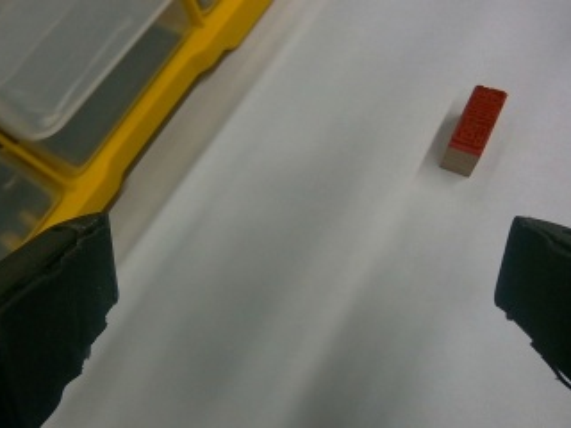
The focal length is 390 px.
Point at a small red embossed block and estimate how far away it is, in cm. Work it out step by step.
Location: (482, 107)
Opposite edges: (455, 172), (491, 89)
Size in the image = sqrt((491 - 455)^2 + (172 - 89)^2) = 90 px
Actual size: about 4.1 cm
Distance from the camera = focal length * actual size / size in the image = 390 * 4.1 / 90 = 17.8 cm
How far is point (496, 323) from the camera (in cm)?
16.4
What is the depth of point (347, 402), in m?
0.165
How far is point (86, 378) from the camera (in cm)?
19.2
